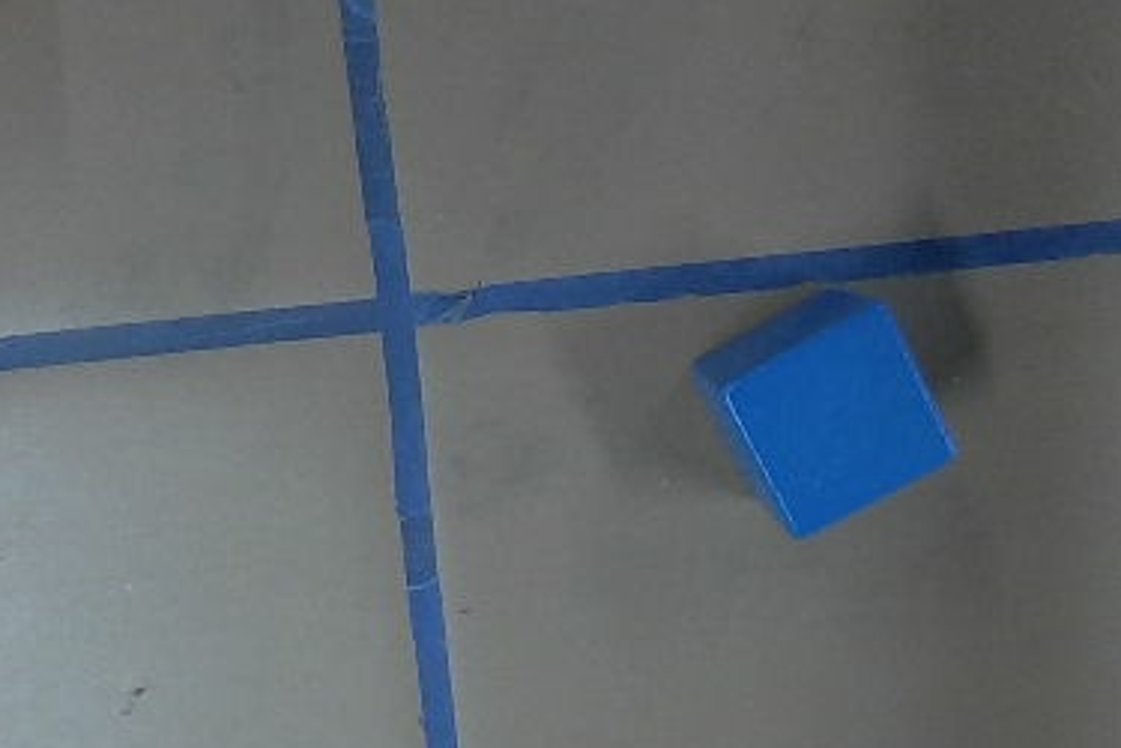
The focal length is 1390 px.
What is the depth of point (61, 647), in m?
0.43
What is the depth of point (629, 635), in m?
0.44
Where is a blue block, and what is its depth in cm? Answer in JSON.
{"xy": [829, 411], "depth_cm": 36.9}
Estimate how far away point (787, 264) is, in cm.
41.0
